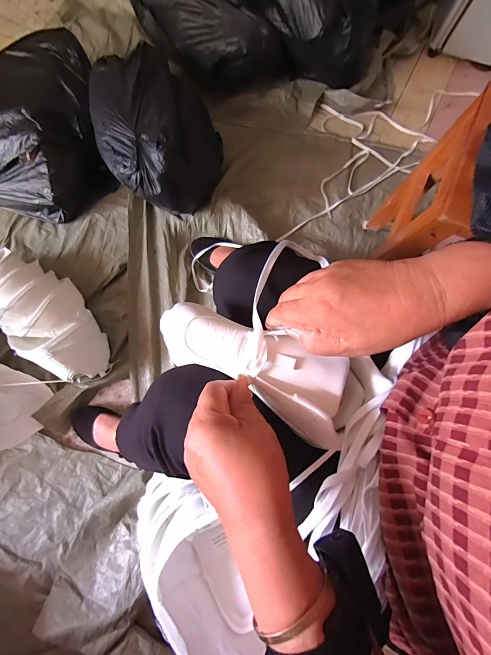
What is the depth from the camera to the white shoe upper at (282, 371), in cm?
32.2
